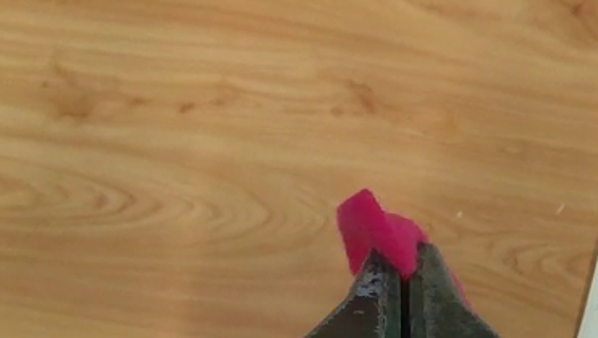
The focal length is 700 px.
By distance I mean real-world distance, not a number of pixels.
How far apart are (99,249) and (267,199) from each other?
105 millimetres

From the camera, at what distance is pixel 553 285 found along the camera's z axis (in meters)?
0.411

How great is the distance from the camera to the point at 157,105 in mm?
467

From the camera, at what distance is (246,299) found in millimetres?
430

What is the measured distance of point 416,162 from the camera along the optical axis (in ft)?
1.443

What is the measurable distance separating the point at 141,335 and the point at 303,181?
0.132m

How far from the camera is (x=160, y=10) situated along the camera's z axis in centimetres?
48.4

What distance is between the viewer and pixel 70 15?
0.489 meters

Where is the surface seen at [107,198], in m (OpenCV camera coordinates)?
(-0.115, 0.018, 0.455)

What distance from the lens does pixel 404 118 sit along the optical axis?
1.468ft

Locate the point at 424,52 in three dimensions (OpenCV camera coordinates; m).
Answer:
(0.084, -0.077, 0.458)

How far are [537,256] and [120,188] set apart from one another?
0.860ft

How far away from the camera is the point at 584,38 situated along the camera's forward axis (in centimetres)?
44.9

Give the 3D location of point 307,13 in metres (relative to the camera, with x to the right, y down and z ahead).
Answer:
(0.008, -0.103, 0.473)

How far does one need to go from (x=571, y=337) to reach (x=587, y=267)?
0.145ft

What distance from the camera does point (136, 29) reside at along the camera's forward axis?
482 millimetres

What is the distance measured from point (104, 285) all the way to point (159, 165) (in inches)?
3.11

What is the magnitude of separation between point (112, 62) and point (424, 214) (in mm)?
224
